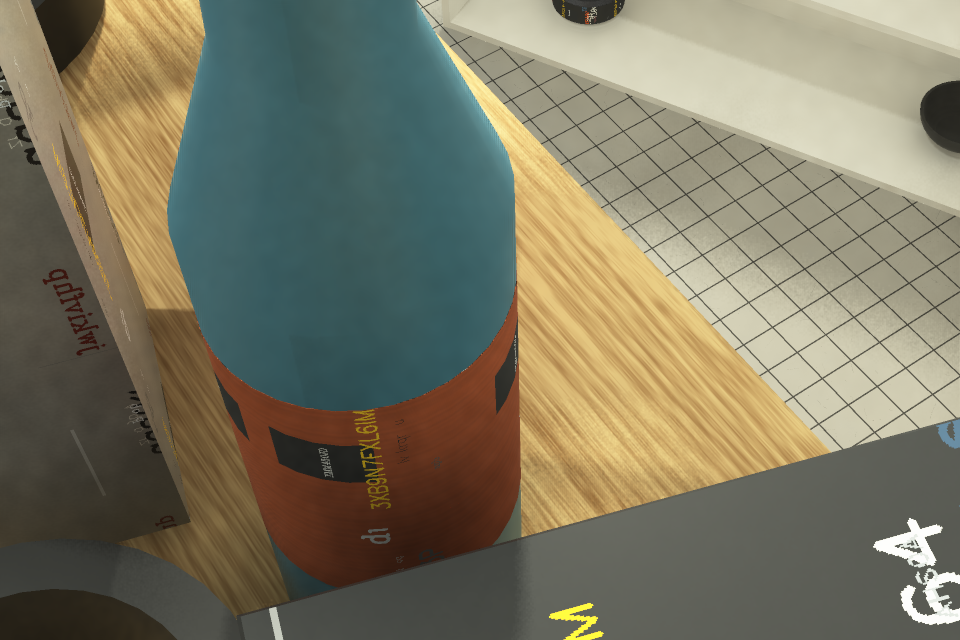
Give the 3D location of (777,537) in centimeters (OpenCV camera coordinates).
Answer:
(5.3, 3.9, 26.1)

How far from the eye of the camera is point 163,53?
469mm

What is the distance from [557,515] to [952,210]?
49.51 inches

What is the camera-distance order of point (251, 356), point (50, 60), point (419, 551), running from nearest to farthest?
point (251, 356)
point (419, 551)
point (50, 60)

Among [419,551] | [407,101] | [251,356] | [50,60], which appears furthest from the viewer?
[50,60]

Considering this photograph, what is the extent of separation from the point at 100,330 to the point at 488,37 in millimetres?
1430

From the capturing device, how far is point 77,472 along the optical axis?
338mm

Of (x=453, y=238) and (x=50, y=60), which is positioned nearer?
(x=453, y=238)

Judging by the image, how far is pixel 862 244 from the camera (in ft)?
4.952

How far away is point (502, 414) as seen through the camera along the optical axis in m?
0.286

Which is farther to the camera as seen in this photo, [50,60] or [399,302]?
[50,60]

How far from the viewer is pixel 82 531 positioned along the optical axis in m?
0.359

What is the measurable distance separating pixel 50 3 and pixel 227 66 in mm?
256

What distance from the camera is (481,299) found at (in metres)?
0.248

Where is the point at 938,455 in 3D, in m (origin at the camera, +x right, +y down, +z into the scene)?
(0.085, 0.025, 0.270)

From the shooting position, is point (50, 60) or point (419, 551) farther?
point (50, 60)

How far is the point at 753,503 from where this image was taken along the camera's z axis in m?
0.266

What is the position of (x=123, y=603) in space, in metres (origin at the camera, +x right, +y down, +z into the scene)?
(-0.075, 0.060, 0.308)

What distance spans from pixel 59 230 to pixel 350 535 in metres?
0.082

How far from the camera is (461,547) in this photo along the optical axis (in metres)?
0.309

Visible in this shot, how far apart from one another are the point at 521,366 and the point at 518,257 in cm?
3.7

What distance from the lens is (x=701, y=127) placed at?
161.0cm

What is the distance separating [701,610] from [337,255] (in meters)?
0.090
